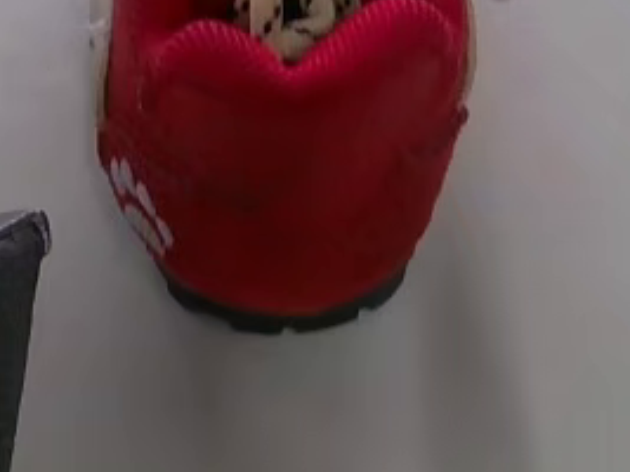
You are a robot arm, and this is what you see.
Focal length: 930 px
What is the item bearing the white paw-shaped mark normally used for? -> It is normally worn on the foot to protect it while walking.
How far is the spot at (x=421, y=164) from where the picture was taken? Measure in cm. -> 12.8
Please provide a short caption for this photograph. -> Red shoe on a pale surface
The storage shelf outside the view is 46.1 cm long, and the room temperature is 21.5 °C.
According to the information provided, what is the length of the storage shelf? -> 46.1 cm
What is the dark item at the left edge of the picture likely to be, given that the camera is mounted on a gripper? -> It is likely to be a finger of the gripper.
